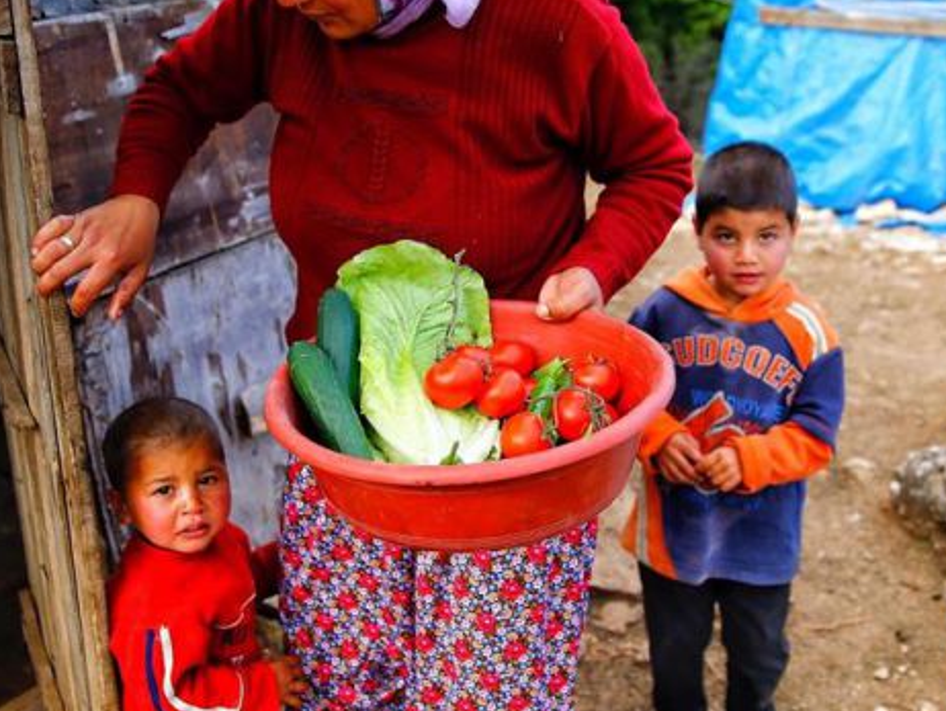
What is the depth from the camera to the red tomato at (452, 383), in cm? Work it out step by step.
Edge pixels: (422, 381), (487, 381)
True span across the view ≈ 10.7 cm
Span in pixels = 487 - 422 = 65 px
Focal length ≈ 1200 px
Distance from the camera = focal length × true span / span in pixels = 1200 × 10.7 / 65 = 197.5 cm
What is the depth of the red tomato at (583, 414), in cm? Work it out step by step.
Edge pixels: (571, 386), (571, 442)
True span across the view ≈ 8.9 cm
Span in pixels = 442 - 386 = 56 px
Distance from the camera = focal length × true span / span in pixels = 1200 × 8.9 / 56 = 190.7 cm
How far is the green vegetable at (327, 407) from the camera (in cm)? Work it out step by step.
Edge pixels: (298, 342), (363, 459)
True span across the view ≈ 21.3 cm
Span in pixels = √((363 - 298)² + (459 - 342)²) = 134 px
Distance from the camera = focal length × true span / span in pixels = 1200 × 21.3 / 134 = 190.7 cm
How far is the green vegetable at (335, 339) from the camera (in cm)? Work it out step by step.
Edge pixels: (346, 292), (346, 396)
True span across the view ≈ 17.8 cm
Span in pixels = 396 - 292 = 104 px
Distance from the camera = focal length × true span / span in pixels = 1200 × 17.8 / 104 = 205.4 cm
